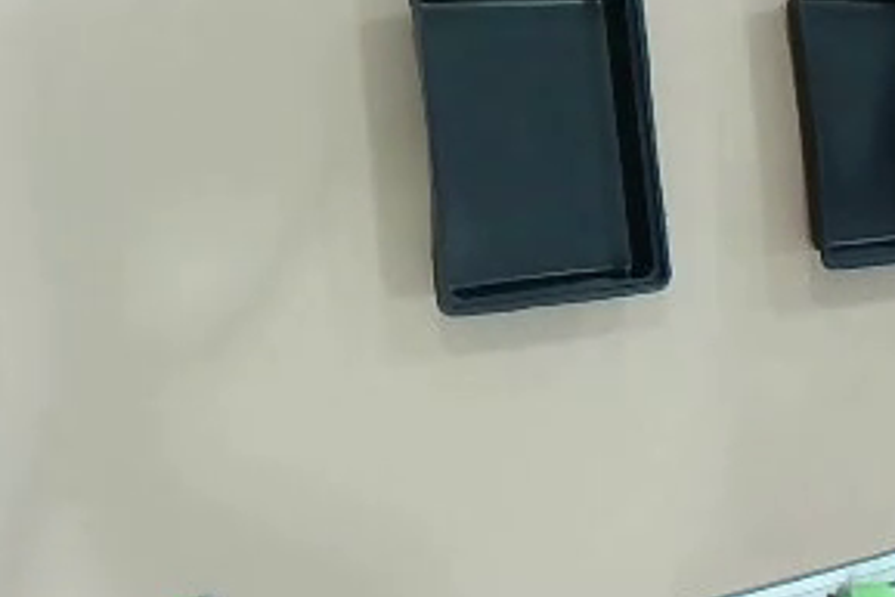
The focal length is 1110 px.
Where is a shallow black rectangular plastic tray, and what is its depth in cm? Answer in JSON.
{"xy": [531, 51], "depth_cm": 63.8}
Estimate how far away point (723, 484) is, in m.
0.684
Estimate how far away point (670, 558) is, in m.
0.671
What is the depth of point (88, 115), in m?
0.558
